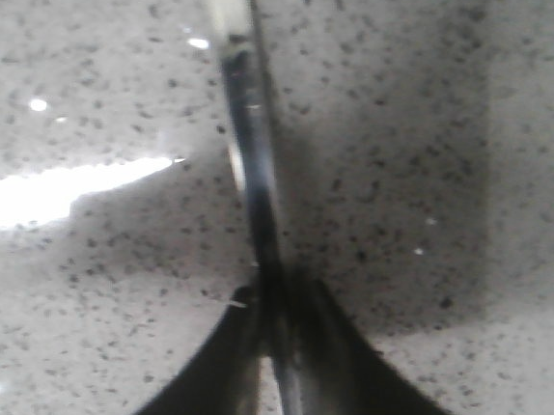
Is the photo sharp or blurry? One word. Blurry
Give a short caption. Slim shiny rod over a speckled surface
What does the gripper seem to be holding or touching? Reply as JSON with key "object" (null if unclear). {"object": null}
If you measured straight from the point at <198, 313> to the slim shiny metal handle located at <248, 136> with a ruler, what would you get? 4.9 cm
